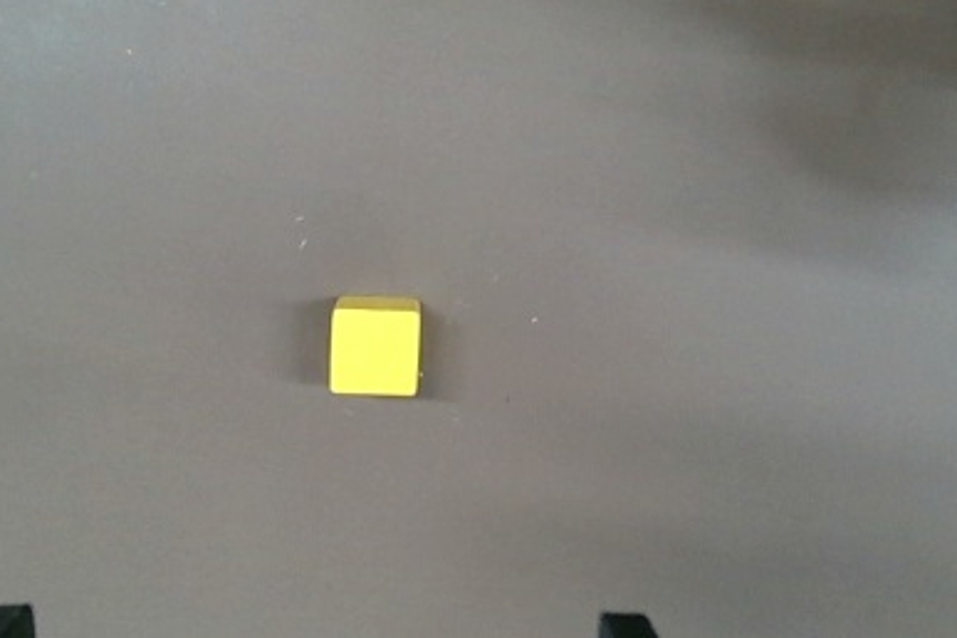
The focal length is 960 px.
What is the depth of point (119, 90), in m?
0.566
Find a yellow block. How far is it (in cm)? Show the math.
Location: (374, 352)
Edges: (375, 297), (375, 394)
Apparent size = 394 - 297 = 97 px
Physical size ~ 5.5 cm
Distance = focal length * physical size / apparent size = 960 * 5.5 / 97 = 54.4 cm
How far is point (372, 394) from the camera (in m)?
0.589
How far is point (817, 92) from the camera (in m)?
0.558
